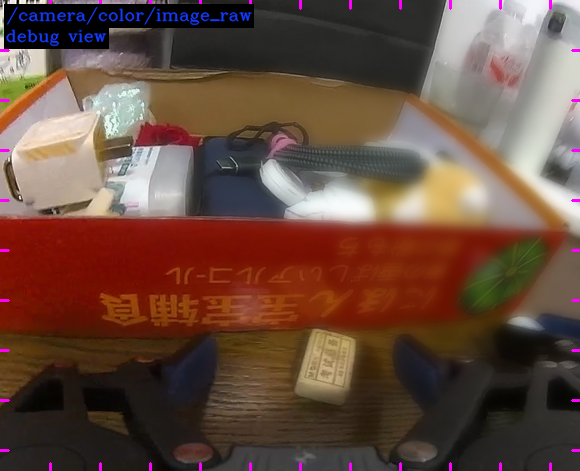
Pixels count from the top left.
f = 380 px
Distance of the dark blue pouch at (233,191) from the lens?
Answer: about 7.6 inches
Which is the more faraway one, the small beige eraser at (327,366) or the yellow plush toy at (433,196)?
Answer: the yellow plush toy
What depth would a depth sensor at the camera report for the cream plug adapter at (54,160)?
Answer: about 5.7 inches
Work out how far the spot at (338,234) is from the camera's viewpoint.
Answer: about 5.4 inches
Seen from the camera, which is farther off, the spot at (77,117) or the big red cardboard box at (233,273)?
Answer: the spot at (77,117)
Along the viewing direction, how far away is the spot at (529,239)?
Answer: about 6.5 inches
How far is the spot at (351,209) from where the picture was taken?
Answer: about 7.3 inches
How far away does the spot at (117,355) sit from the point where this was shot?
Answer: about 6.0 inches
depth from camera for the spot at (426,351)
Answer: about 4.7 inches
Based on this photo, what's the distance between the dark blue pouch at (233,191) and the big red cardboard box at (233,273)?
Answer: about 2.6 inches
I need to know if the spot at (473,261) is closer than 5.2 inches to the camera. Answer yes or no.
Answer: no
